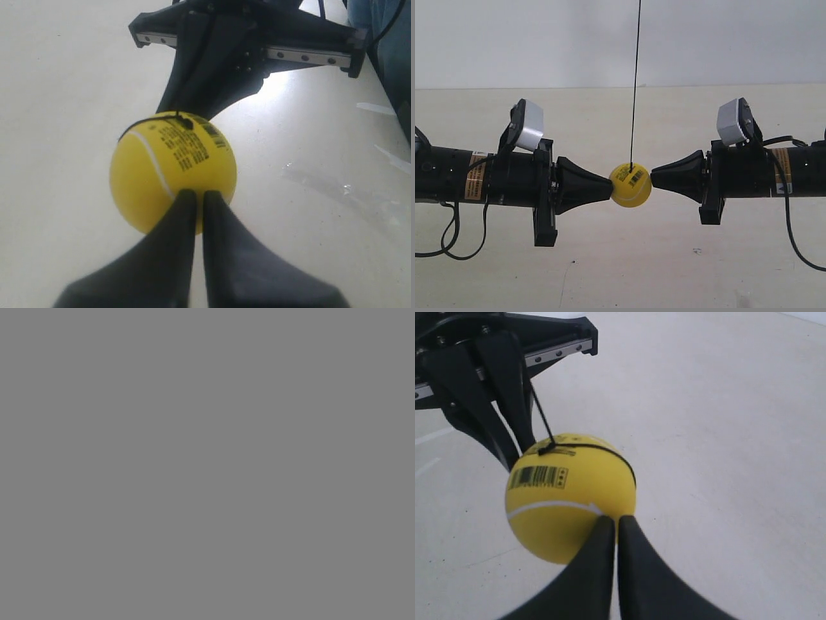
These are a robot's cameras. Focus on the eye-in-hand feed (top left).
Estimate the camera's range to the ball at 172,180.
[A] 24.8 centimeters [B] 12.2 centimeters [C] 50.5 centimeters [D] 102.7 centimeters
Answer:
[B]
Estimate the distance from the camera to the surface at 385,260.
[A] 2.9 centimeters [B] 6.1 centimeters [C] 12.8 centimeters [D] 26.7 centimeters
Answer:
[D]
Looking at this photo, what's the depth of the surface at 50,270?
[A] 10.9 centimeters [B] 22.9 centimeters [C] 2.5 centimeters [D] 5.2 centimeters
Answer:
[B]
